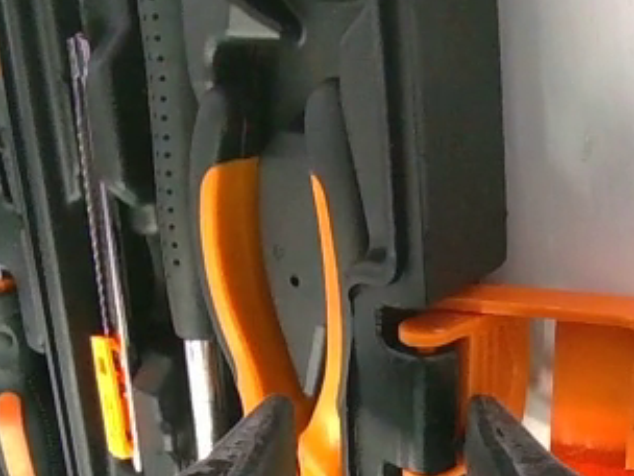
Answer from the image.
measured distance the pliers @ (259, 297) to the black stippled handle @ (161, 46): 0.061 meters
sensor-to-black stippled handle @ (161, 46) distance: 0.193 meters
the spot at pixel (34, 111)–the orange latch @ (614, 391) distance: 0.170 meters
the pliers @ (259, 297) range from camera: 0.184 meters
